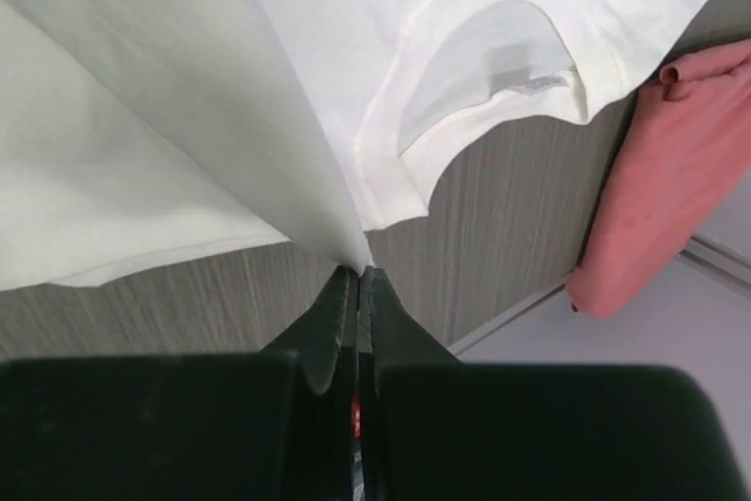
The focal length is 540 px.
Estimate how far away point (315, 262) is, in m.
0.277
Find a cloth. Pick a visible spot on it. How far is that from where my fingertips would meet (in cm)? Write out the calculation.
Where the fingertips would meet: at (359, 276), depth ≈ 14.9 cm
Cloth: at (701, 119), depth ≈ 39.2 cm
Ahead = object depth - fingertip depth = 39.2 - 14.9 = 24.3 cm
Right of the fingertips ≈ 24.7 cm
Down from the fingertips ≈ -8.6 cm
Straight-line distance = sqrt(ahead^2 + right^2 + down^2) = sqrt(24.3^2 + 24.7^2 + (-8.6)^2) = 35.7 cm
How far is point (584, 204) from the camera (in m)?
0.429
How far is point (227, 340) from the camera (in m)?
0.267
